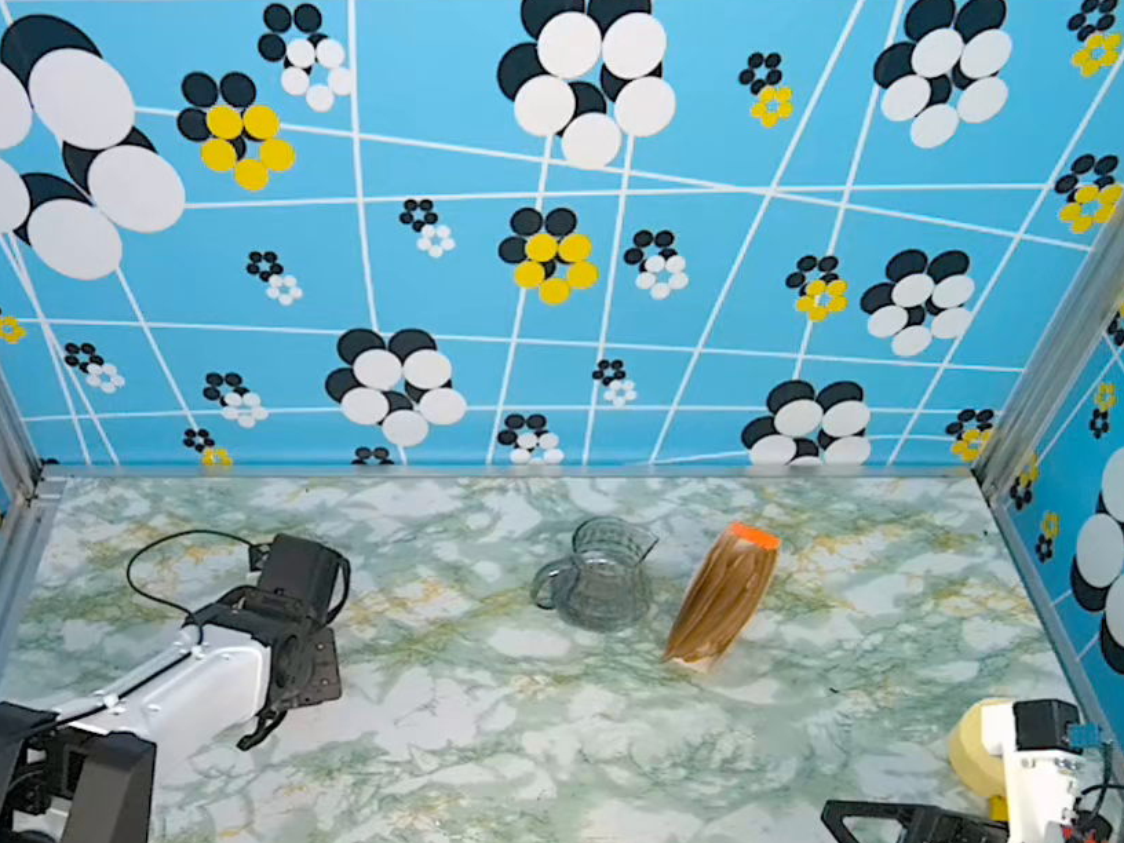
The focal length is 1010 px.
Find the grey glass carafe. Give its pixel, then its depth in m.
(604, 584), 1.036 m
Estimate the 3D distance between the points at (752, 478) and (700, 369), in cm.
17.1
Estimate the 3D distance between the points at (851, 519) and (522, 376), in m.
0.42
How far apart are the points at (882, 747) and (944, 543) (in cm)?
29.9
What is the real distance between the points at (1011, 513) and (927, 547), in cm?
17.5
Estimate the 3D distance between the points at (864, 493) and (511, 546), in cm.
43.0
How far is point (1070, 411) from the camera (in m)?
1.12
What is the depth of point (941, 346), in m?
1.12
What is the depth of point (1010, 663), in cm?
105.2
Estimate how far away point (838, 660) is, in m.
1.06
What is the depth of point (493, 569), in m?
1.14
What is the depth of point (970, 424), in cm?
121.2
